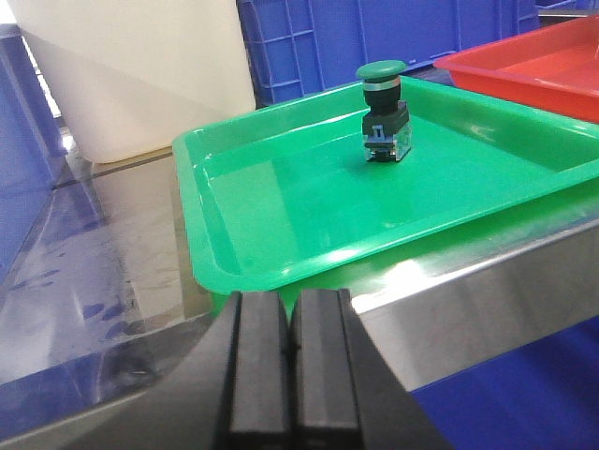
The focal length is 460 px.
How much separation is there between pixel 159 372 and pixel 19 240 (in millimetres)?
249

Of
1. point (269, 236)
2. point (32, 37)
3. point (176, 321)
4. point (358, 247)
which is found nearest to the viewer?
point (358, 247)

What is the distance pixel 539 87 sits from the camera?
1.251ft

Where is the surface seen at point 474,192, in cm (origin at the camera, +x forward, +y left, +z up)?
(30.9, -12.5, 0.9)

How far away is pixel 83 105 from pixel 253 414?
0.510 meters

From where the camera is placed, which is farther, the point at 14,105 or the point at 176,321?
the point at 14,105

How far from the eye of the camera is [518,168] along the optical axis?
0.324m

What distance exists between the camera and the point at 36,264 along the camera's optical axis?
1.173ft

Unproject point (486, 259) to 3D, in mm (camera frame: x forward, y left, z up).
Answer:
(222, -95, -26)

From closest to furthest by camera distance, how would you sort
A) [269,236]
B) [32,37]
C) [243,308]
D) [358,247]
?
[243,308] < [358,247] < [269,236] < [32,37]

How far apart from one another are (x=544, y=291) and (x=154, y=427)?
22.2cm

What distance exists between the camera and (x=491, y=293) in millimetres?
226

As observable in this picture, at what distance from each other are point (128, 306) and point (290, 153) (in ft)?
0.753

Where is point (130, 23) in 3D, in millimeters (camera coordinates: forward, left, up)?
(484, 165, 190)

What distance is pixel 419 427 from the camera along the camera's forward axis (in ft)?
0.226

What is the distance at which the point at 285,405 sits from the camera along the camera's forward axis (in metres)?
0.076

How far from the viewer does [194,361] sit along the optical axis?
0.086 meters

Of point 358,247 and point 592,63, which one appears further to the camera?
point 592,63

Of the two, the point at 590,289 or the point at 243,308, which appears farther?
the point at 590,289

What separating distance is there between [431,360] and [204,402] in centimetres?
18.4

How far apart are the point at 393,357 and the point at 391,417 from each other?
0.162m

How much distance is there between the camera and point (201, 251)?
25.8cm

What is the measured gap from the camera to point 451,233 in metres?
0.239
